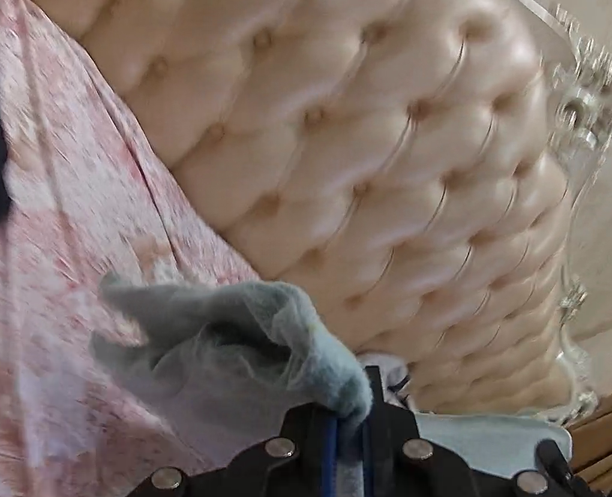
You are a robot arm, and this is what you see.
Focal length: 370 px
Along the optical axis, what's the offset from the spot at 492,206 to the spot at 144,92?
-0.131 m

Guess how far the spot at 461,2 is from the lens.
0.461 m

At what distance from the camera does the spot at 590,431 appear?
0.928 m

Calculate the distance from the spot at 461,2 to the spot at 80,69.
0.580 m

